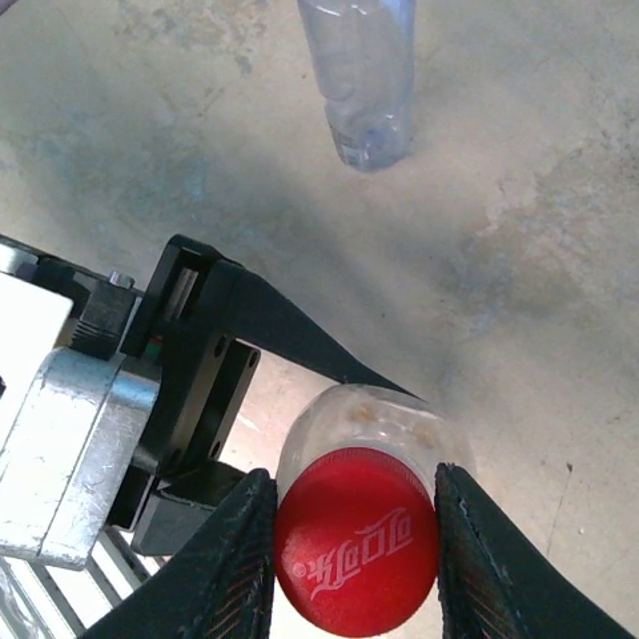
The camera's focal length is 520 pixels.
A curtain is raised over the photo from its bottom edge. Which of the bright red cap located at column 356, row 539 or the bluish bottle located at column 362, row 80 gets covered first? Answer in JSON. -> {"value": "the bright red cap"}
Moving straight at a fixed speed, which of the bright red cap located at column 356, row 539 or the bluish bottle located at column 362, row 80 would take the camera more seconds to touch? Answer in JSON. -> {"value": "the bluish bottle"}
